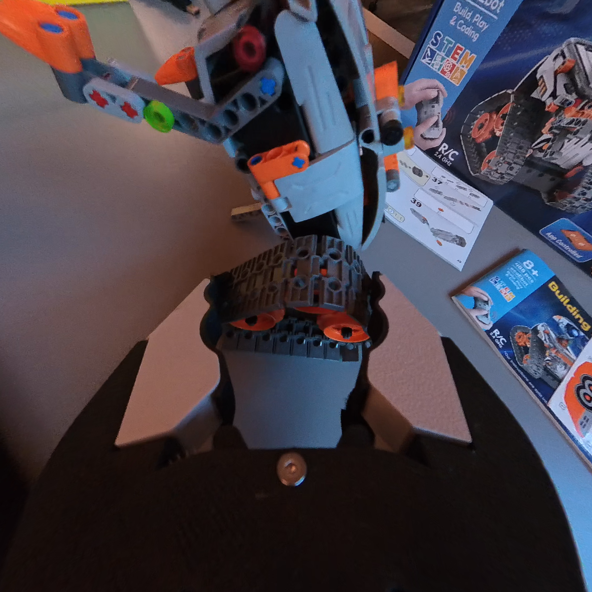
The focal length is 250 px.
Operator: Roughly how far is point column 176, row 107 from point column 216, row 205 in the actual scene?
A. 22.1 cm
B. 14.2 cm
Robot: B
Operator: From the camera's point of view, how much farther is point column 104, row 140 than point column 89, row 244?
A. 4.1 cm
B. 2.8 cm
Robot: A
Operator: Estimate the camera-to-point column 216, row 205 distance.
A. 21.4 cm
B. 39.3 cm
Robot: A
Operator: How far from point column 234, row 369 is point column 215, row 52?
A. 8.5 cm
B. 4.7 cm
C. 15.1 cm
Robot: C
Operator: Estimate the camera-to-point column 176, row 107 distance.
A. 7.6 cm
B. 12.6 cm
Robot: A
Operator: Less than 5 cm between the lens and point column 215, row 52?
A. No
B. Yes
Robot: A
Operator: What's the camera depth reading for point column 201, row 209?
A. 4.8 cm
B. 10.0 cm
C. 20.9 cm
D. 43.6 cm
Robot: C
